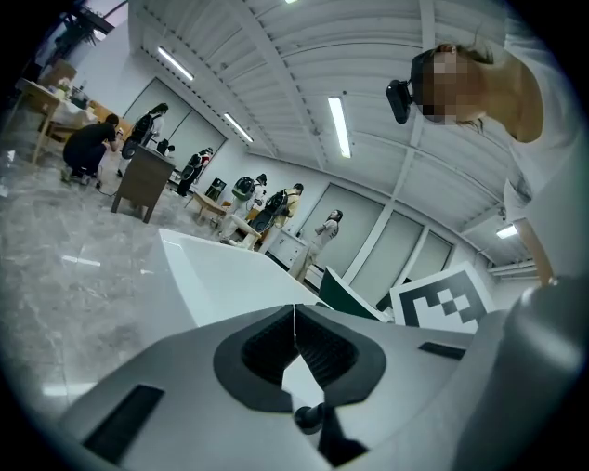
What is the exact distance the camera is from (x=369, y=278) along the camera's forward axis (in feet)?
9.15

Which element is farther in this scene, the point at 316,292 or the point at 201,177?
the point at 201,177

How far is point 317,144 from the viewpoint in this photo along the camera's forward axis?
283.6 cm

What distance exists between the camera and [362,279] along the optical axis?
111.85 inches

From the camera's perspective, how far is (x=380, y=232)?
284.7cm

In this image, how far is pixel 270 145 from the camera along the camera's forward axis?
405.0 centimetres

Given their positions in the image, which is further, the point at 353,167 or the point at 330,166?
the point at 330,166

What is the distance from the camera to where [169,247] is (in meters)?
0.38

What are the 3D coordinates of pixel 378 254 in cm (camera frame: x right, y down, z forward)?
(185.0, 40.9, 281.5)

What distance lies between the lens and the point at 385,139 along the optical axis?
158.9 cm

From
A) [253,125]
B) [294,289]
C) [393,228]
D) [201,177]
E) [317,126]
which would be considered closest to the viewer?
[294,289]

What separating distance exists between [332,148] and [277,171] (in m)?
2.13

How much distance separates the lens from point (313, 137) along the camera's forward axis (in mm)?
2637

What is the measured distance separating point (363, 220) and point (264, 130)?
3.80 meters

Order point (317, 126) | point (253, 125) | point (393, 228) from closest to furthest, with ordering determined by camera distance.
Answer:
point (317, 126) < point (393, 228) < point (253, 125)

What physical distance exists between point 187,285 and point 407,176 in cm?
330.9

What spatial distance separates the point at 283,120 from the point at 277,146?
141.7cm

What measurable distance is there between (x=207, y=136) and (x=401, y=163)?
18.710 ft

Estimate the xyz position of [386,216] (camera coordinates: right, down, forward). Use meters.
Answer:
(2.079, -0.423, 2.856)

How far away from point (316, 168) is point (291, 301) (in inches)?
150.40

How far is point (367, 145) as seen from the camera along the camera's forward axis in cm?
215.0

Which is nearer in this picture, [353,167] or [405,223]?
[405,223]

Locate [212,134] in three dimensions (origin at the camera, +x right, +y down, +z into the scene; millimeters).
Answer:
(-2883, -3582, 3874)
